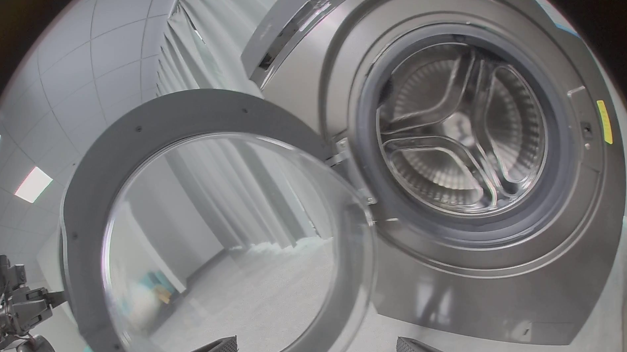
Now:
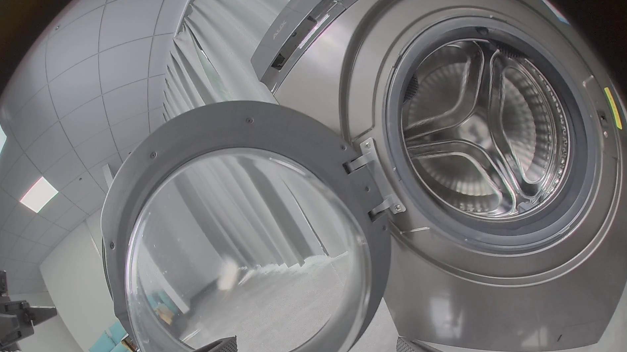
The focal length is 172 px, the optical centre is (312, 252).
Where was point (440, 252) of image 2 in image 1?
[408, 241]
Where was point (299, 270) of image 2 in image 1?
[292, 252]
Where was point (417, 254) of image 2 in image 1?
[388, 241]
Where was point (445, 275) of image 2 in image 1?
[413, 262]
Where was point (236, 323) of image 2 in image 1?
[232, 302]
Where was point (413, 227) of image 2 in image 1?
[385, 217]
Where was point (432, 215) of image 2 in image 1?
[405, 209]
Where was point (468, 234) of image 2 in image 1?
[433, 227]
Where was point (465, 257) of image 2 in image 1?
[430, 247]
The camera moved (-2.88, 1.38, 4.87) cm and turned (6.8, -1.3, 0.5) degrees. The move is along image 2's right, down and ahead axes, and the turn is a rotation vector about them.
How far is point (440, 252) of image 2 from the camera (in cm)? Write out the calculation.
Match in image 1: (408, 241)
Lens distortion: too large to triangulate
Estimated depth ≈ 25.8 cm
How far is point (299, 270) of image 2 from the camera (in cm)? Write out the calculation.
Match in image 1: (292, 252)
Lens distortion: small
Without the rotation = (292, 252) rotated by (-6.8, 1.3, -0.5) degrees = (296, 273)
Disparity in x = 296 − 299 = -3 px, too small to triangulate
Estimated depth ≈ 147.6 cm
